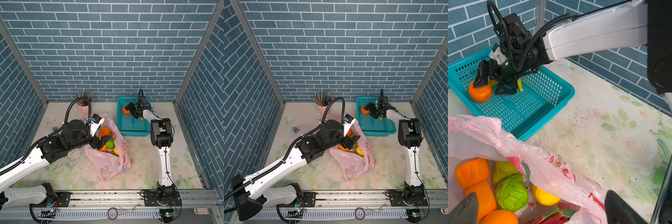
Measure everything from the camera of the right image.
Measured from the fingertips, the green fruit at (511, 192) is 243 mm away.
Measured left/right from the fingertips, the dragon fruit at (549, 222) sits 19 mm to the right.
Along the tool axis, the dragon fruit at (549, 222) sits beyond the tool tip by 100 mm.
